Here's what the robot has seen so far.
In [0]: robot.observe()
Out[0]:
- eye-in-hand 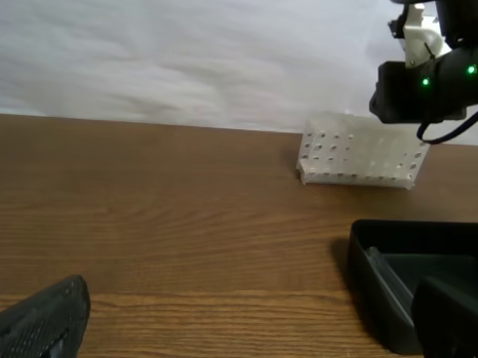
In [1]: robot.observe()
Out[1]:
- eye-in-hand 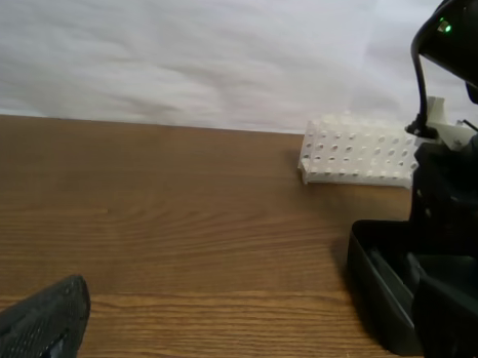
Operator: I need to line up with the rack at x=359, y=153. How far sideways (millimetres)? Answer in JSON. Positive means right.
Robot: {"right_mm": 151}
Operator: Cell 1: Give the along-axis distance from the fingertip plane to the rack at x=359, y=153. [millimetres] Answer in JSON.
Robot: {"answer_mm": 382}
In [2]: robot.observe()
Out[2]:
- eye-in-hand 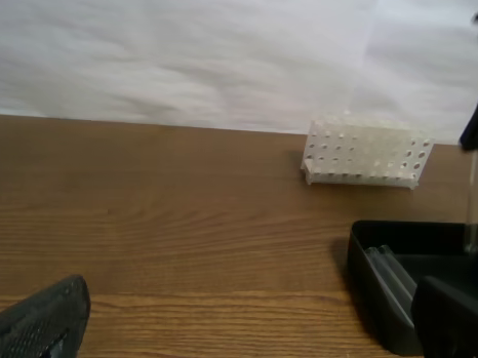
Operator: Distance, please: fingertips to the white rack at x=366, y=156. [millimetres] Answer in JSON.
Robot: {"answer_mm": 432}
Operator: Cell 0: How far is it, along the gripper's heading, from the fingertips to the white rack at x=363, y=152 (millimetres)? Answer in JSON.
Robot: {"answer_mm": 382}
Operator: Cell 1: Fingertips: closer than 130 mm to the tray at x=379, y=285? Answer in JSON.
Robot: {"answer": false}
